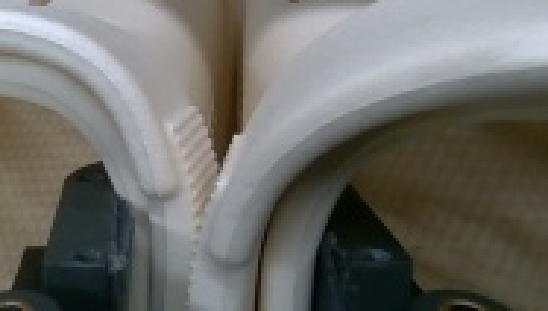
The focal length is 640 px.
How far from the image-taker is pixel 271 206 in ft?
0.253

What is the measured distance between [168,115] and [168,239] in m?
0.019

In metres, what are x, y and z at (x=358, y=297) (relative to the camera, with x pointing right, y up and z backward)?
(0.009, -0.017, -0.077)

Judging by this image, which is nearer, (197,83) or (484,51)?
(484,51)

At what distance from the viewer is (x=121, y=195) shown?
89 millimetres

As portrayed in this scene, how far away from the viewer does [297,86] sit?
78mm

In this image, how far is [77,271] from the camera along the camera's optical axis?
0.240ft

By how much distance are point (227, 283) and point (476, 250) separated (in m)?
0.087

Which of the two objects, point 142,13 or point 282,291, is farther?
point 142,13

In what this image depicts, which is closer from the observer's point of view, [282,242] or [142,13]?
[282,242]

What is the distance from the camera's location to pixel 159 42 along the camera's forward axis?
11.7 cm

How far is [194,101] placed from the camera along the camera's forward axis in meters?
0.117

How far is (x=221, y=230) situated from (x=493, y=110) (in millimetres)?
32

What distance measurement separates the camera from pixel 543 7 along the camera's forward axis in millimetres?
73

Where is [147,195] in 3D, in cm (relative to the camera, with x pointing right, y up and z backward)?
(-1.7, -0.5, -8.7)

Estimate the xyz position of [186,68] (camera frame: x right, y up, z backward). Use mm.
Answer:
(-17, 16, -120)

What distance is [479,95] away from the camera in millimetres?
70

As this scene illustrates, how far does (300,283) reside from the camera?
0.082 metres

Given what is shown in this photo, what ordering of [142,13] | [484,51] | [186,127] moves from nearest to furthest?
[484,51], [186,127], [142,13]

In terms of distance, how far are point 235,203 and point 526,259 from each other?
0.094 m

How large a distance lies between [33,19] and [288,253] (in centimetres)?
4.8

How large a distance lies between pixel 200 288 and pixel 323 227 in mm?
17

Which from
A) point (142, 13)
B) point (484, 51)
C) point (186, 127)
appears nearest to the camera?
point (484, 51)
